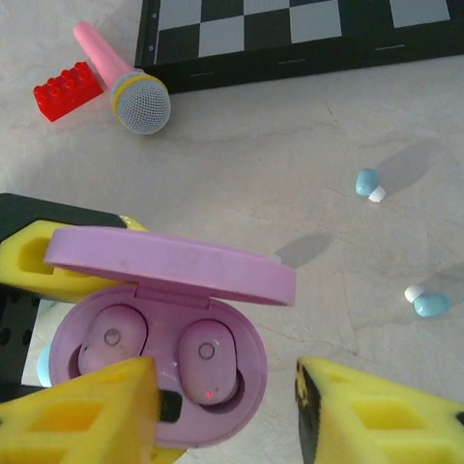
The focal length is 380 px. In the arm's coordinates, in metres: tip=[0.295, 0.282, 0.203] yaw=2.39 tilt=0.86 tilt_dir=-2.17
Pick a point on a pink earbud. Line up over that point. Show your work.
Pink earbud: pixel (115, 337)
Spot straight below the gripper: (229, 377)
Error right in the picture ≈ -0.028 m
Error up in the picture ≈ 0.009 m
Picture right, in the arm's axes = (cos(yaw), sin(yaw)) = (cos(2.39), sin(2.39)) = (-0.731, 0.683)
Picture up, in the arm's axes = (-sin(yaw), cos(yaw)) = (-0.683, -0.731)
Move = error right × picture right + error up × picture up = -0.028 × (-0.731, 0.683) + 0.009 × (-0.683, -0.731) = (0.014, -0.026) m
Target = tip + move = (0.295, 0.282) + (0.014, -0.026) = (0.309, 0.256) m
Length of the move = √(0.014² + (-0.026)²) = 0.030 m
Lined up before moving (within 0.02 m)? 0.030 ≥ 0.02, so no
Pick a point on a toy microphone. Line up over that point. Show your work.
Toy microphone: pixel (141, 101)
Spot straight below the gripper: (229, 377)
Error right in the picture ≈ -0.094 m
Error up in the picture ≈ 0.225 m
Picture right, in the arm's axes = (cos(yaw), sin(yaw)) = (cos(2.39), sin(2.39)) = (-0.731, 0.683)
Picture up, in the arm's axes = (-sin(yaw), cos(yaw)) = (-0.683, -0.731)
Move = error right × picture right + error up × picture up = -0.094 × (-0.731, 0.683) + 0.225 × (-0.683, -0.731) = (-0.085, -0.229) m
Target = tip + move = (0.295, 0.282) + (-0.085, -0.229) = (0.210, 0.053) m
Length of the move = √((-0.085)² + (-0.229)²) = 0.244 m
Lined up before moving (within 0.02 m)? 0.244 ≥ 0.02, so no
